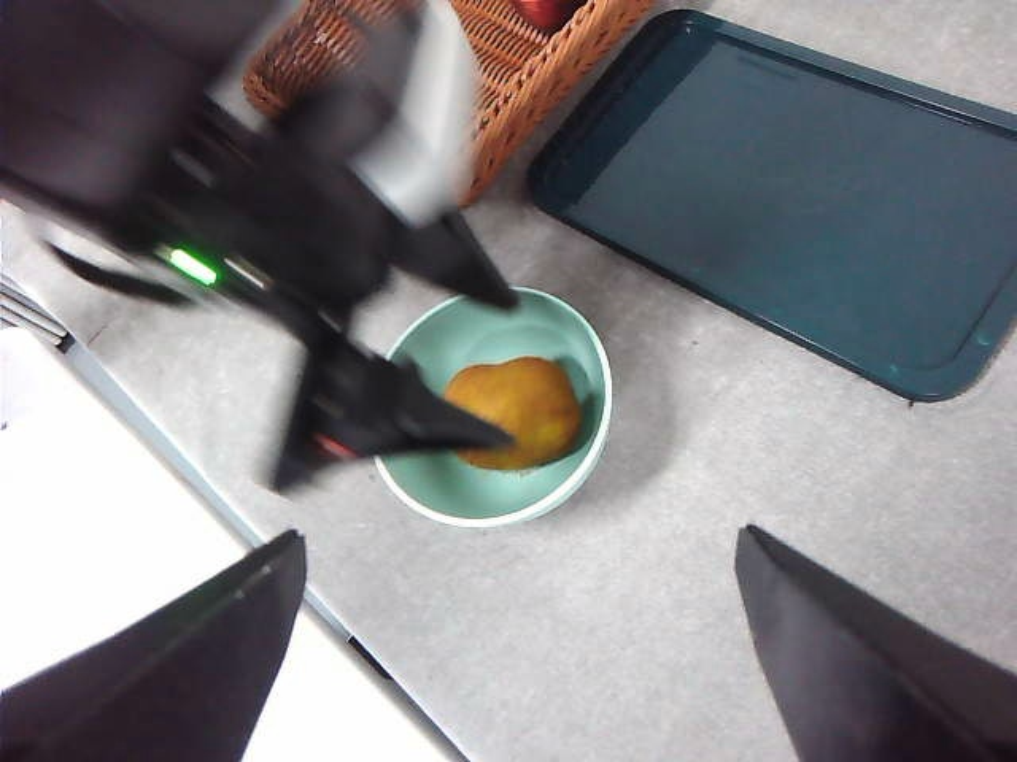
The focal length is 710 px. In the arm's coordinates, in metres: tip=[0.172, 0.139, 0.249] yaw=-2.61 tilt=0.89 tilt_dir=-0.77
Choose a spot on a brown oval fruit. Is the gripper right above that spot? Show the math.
Brown oval fruit: at (512, 411)
Where the gripper would land: (678, 674)
Gap right in the picture ≈ -0.059 m
Gap up in the picture ≈ 0.108 m
Picture right, in the arm's axes = (cos(yaw), sin(yaw)) = (cos(-2.61), sin(-2.61)) = (-0.862, -0.507)
Picture up, in the arm's axes = (-sin(yaw), cos(yaw)) = (0.507, -0.862)
Move = gap right × picture right + gap up × picture up = -0.059 × (-0.862, -0.507) + 0.108 × (0.507, -0.862) = (0.106, -0.063) m
Target = tip + move = (0.172, 0.139) + (0.106, -0.063) = (0.278, 0.076) m
Length of the move = √(0.106² + (-0.063)²) = 0.123 m
Lined up (within 0.02 m)? 0.123 ≥ 0.02, so no
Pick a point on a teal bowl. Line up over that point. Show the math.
Teal bowl: at (417, 486)
Where the gripper would land: (678, 674)
Gap right in the picture ≈ -0.111 m
Gap up in the picture ≈ 0.080 m
Picture right, in the arm's axes = (cos(yaw), sin(yaw)) = (cos(-2.61), sin(-2.61)) = (-0.862, -0.507)
Picture up, in the arm's axes = (-sin(yaw), cos(yaw)) = (0.507, -0.862)
Move = gap right × picture right + gap up × picture up = -0.111 × (-0.862, -0.507) + 0.080 × (0.507, -0.862) = (0.136, -0.013) m
Target = tip + move = (0.172, 0.139) + (0.136, -0.013) = (0.308, 0.126) m
Length of the move = √(0.136² + (-0.013)²) = 0.137 m
Lined up already (within 0.02 m)? 0.137 ≥ 0.02, so no
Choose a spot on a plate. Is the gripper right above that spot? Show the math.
Plate: at (796, 191)
Where the gripper would land: (678, 674)
Gap right in the picture ≈ 0.087 m
Gap up in the picture ≈ 0.241 m
Picture right, in the arm's axes = (cos(yaw), sin(yaw)) = (cos(-2.61), sin(-2.61)) = (-0.862, -0.507)
Picture up, in the arm's axes = (-sin(yaw), cos(yaw)) = (0.507, -0.862)
Move = gap right × picture right + gap up × picture up = 0.087 × (-0.862, -0.507) + 0.241 × (0.507, -0.862) = (0.047, -0.252) m
Target = tip + move = (0.172, 0.139) + (0.047, -0.252) = (0.219, -0.113) m
Length of the move = √(0.047² + (-0.252)²) = 0.256 m
Lined up (within 0.02 m)? 0.256 ≥ 0.02, so no
